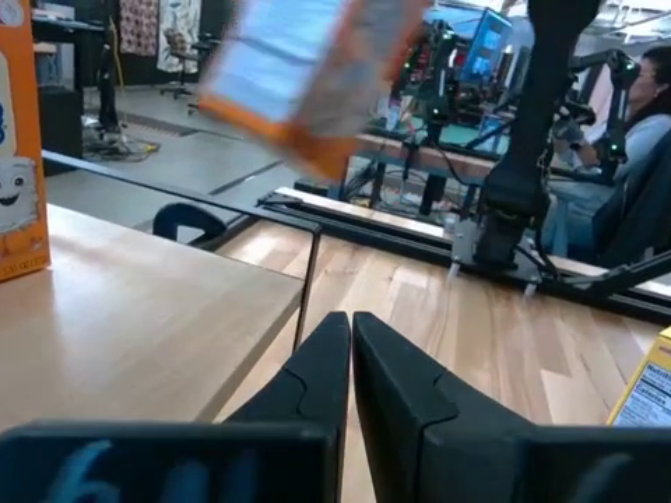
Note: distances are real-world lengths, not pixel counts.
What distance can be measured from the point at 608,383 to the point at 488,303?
0.166 metres

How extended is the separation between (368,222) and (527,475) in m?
0.739

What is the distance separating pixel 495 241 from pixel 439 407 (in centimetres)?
66.3

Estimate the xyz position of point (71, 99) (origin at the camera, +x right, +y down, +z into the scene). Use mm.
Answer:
(-1981, -1139, 3291)

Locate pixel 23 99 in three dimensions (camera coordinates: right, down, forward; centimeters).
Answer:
(-12.9, -6.2, 17.9)

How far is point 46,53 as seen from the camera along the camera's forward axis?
3377 mm

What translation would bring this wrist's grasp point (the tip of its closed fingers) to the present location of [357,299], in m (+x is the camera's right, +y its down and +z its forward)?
(0.021, 0.039, 0.449)

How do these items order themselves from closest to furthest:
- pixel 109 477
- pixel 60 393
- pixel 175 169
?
1. pixel 109 477
2. pixel 60 393
3. pixel 175 169

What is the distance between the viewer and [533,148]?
1.941 feet

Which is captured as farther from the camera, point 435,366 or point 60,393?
point 60,393

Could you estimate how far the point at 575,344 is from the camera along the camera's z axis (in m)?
0.551

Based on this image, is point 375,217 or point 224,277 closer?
point 224,277

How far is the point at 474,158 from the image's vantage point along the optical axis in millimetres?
1729

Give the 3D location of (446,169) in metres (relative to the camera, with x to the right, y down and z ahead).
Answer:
(0.414, -0.307, 1.724)

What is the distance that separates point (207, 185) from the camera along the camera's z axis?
142.43 inches

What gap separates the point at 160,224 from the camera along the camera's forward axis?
621 mm

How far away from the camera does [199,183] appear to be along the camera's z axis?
3.627 metres

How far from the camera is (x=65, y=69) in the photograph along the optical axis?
3.743 m

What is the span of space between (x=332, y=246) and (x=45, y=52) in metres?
3.785

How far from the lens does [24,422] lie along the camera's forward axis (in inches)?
5.25

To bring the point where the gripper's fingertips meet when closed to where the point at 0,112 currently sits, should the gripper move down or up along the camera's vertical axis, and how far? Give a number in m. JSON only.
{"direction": "up", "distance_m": 0.076}

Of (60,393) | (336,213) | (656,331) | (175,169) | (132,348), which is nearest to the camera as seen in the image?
(60,393)

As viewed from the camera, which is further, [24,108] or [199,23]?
[199,23]

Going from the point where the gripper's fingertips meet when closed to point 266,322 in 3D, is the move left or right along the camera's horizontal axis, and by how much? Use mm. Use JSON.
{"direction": "left", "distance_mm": 37}

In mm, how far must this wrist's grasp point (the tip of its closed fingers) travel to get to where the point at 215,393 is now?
78

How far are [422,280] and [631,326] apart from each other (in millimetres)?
286

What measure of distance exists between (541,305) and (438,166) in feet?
3.837
